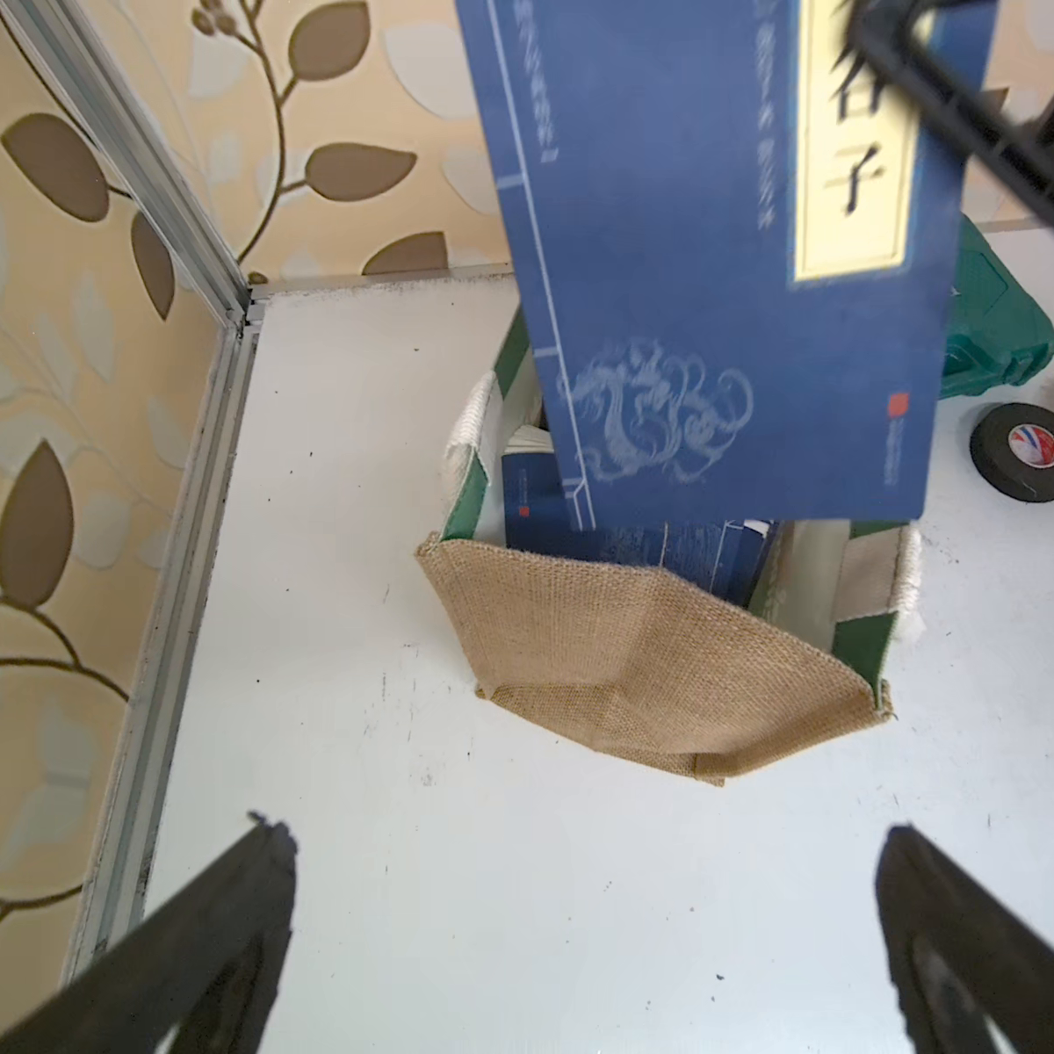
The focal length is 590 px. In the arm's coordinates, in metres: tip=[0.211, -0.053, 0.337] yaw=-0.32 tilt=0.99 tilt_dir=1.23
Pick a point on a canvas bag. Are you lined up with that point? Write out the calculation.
Canvas bag: at (650, 671)
Where the gripper would land if lowered straight down: (575, 881)
Error right in the picture ≈ 0.036 m
Error up in the picture ≈ 0.080 m
Picture right, in the arm's axes = (cos(yaw), sin(yaw)) = (cos(-0.32), sin(-0.32)) = (0.949, -0.315)
Picture up, in the arm's axes = (-sin(yaw), cos(yaw)) = (0.315, 0.949)
Move = error right · picture right + error up · picture up = 0.036 · (0.949, -0.315) + 0.080 · (0.315, 0.949) = (0.059, 0.065) m
Goal = tip + move = (0.211, -0.053) + (0.059, 0.065) = (0.270, 0.012) m
Distance to move = √(0.059² + 0.065²) = 0.088 m
Lined up (within 0.02 m)? 0.088 ≥ 0.02, so no
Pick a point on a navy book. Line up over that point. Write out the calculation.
Navy book: at (714, 554)
Where the gripper would land if lowered straight down: (575, 881)
Error right in the picture ≈ 0.074 m
Error up in the picture ≈ 0.140 m
Picture right, in the arm's axes = (cos(yaw), sin(yaw)) = (cos(-0.32), sin(-0.32)) = (0.949, -0.315)
Picture up, in the arm's axes = (-sin(yaw), cos(yaw)) = (0.315, 0.949)
Move = error right · picture right + error up · picture up = 0.074 · (0.949, -0.315) + 0.140 · (0.315, 0.949) = (0.114, 0.110) m
Goal = tip + move = (0.211, -0.053) + (0.114, 0.110) = (0.325, 0.057) m
Distance to move = √(0.114² + 0.110²) = 0.158 m
Lined up before the move (within 0.02 m)? 0.158 ≥ 0.02, so no
